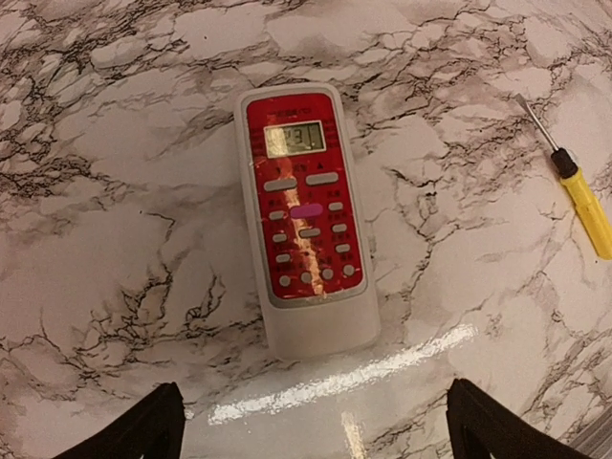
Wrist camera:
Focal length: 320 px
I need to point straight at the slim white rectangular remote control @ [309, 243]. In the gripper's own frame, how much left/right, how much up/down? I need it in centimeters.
You'd move 0.3 centimeters left and 2.6 centimeters up.
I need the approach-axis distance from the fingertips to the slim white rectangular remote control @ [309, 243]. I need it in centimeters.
Approx. 6.6 centimeters.
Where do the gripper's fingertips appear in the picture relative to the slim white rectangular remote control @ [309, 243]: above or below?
In the picture, the gripper's fingertips are below the slim white rectangular remote control @ [309, 243].
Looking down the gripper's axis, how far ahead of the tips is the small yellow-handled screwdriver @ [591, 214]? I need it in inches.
The small yellow-handled screwdriver @ [591, 214]: 3.9 inches.
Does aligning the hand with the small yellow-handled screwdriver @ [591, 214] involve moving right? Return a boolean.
True
